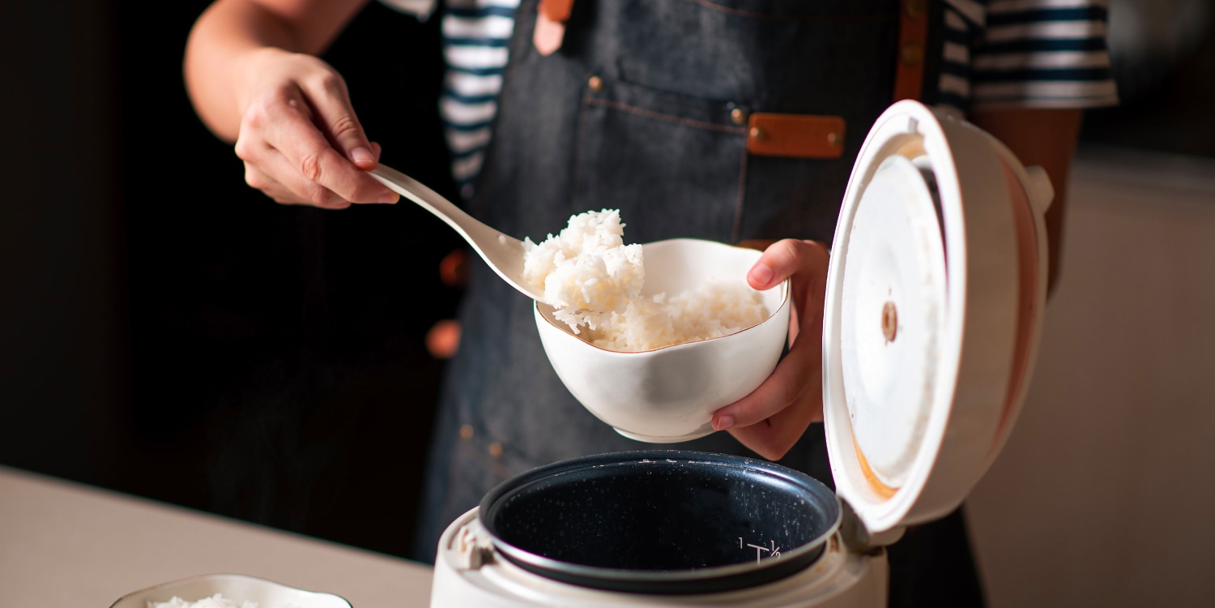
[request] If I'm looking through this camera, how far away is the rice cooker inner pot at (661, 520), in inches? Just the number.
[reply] 26.2
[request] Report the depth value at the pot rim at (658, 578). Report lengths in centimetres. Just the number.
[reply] 51.4
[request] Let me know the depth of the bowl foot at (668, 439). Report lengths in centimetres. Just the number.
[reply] 70.4
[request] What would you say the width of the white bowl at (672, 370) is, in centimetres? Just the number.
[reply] 12.9
